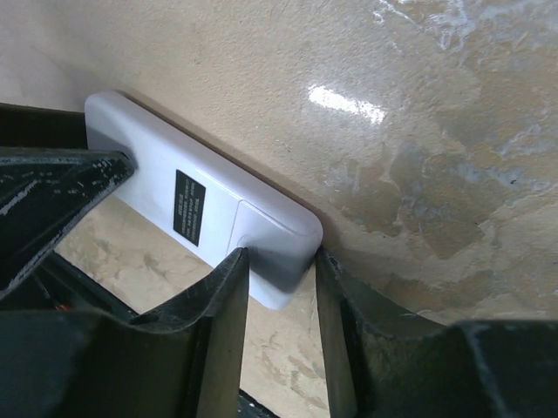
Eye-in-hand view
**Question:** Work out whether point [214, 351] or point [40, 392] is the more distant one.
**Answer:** point [214, 351]

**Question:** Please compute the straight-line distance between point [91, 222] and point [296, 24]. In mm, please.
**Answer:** 219 millimetres

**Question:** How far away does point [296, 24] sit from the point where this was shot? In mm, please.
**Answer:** 114 millimetres

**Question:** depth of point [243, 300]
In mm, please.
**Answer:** 128 millimetres

